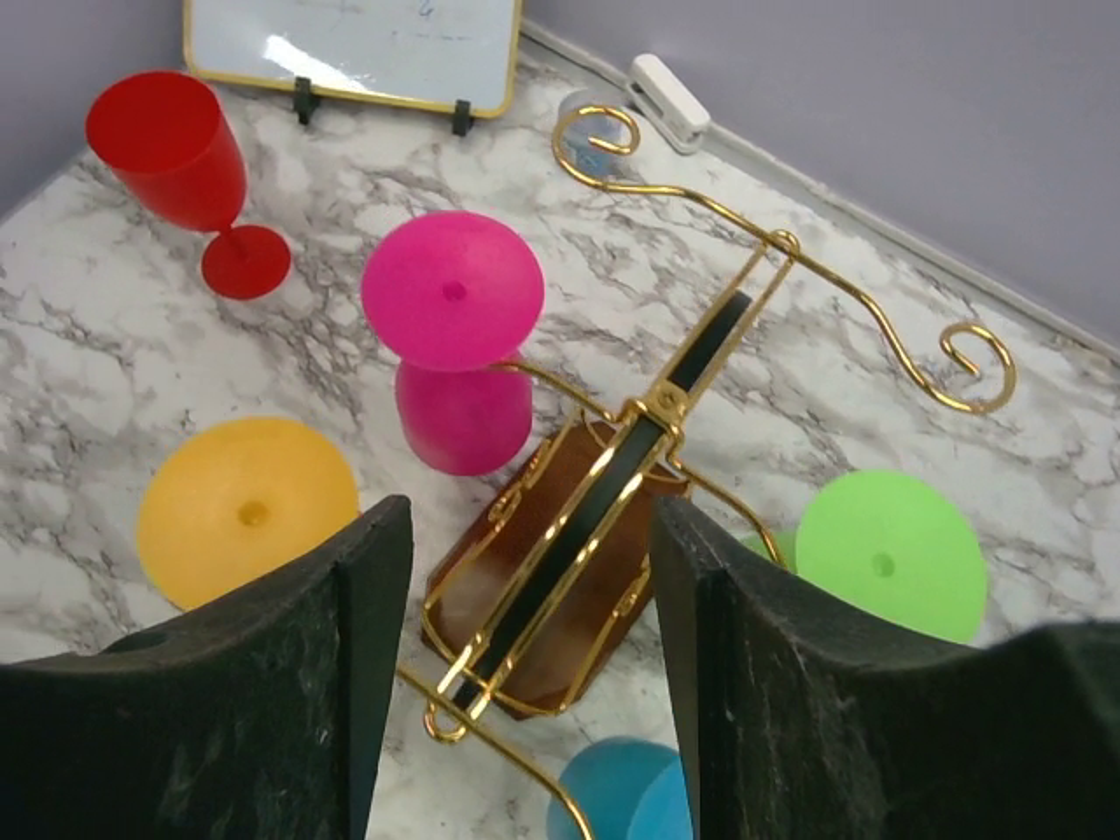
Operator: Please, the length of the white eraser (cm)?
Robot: 10.2 cm
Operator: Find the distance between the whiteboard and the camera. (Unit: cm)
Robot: 62.6 cm
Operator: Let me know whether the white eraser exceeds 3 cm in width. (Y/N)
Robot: Y
